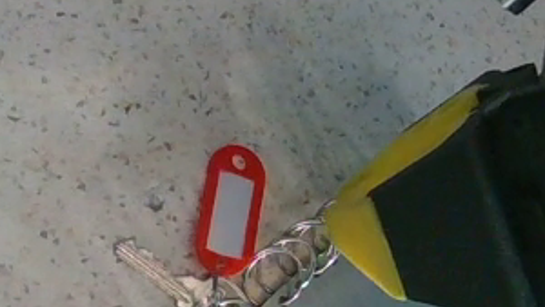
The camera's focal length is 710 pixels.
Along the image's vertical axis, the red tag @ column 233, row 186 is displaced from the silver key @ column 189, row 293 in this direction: up.
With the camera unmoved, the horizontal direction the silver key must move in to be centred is right.
